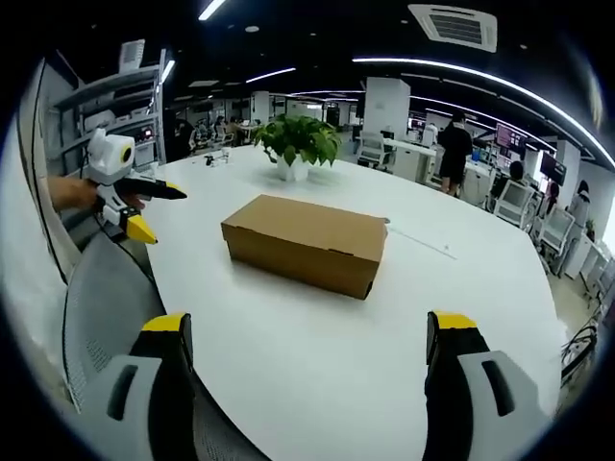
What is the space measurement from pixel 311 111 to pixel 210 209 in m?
6.140

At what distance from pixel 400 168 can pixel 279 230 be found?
10.344 ft

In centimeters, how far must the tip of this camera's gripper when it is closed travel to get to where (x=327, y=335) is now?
18.3

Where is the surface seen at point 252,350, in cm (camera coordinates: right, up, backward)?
(-8.0, -17.7, -24.4)

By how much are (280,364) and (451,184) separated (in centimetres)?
292.2

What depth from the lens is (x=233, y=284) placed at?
35.4cm

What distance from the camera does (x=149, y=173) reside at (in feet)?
3.685

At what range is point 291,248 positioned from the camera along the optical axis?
0.335 m

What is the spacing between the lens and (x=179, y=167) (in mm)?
1186

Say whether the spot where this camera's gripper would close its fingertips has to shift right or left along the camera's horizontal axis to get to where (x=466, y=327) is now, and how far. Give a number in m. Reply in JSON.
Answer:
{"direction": "right", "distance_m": 0.070}

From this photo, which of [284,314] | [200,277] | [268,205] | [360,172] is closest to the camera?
[284,314]

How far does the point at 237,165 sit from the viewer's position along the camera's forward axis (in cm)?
112.9

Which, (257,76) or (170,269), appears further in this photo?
(257,76)

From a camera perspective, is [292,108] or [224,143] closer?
[224,143]

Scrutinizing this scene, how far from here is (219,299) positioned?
0.320 meters

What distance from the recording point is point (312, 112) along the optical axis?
5.609 m

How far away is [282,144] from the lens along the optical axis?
29.12 inches

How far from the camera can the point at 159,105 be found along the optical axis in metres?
1.401

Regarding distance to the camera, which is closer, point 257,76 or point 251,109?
point 257,76

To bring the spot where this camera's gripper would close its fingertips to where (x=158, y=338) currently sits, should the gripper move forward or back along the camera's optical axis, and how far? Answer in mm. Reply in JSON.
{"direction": "back", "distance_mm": 63}

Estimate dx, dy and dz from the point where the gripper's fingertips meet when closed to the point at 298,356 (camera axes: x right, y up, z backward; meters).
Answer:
(-0.025, -0.126, -0.114)

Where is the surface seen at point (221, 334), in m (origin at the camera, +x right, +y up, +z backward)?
(-0.133, -0.166, -0.259)

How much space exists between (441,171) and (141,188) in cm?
304.1

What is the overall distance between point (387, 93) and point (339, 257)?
235.38 inches

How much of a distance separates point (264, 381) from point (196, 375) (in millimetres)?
99

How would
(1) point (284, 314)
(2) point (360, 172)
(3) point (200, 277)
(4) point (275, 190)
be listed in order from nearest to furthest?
1. (1) point (284, 314)
2. (3) point (200, 277)
3. (4) point (275, 190)
4. (2) point (360, 172)

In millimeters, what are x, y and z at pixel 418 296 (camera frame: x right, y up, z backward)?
(214, -135, -335)
